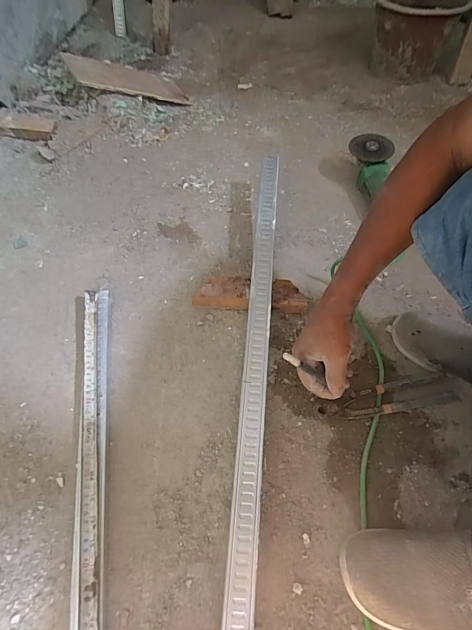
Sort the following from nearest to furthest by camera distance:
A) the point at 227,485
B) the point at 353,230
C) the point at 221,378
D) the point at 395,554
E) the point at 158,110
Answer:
1. the point at 395,554
2. the point at 227,485
3. the point at 221,378
4. the point at 353,230
5. the point at 158,110

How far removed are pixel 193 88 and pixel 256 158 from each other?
1.186 feet

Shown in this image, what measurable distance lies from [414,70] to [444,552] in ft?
4.112

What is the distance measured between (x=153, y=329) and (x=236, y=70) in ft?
3.203

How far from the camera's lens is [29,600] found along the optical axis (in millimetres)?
412

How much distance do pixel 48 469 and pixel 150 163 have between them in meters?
0.687

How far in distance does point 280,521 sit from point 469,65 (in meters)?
1.353

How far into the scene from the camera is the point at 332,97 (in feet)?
3.550

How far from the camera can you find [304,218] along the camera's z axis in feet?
2.576

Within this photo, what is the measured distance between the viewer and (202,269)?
2.269ft

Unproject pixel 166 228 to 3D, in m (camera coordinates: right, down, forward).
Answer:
(-0.142, -0.178, 0.763)

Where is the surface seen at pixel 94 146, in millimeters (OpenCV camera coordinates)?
(-325, -388, 865)

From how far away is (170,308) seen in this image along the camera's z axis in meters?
0.642

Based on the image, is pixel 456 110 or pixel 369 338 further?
pixel 369 338

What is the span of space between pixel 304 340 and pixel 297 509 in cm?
22.8

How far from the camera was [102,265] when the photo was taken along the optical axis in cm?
70.2

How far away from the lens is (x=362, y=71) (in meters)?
1.181

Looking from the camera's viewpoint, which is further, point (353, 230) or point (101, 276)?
point (353, 230)

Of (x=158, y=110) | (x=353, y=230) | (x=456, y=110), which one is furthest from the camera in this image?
(x=158, y=110)

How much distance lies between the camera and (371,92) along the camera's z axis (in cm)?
109.2

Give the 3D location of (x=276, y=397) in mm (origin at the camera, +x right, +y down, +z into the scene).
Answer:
(65, 130, 554)

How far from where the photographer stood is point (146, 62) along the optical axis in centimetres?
114.3
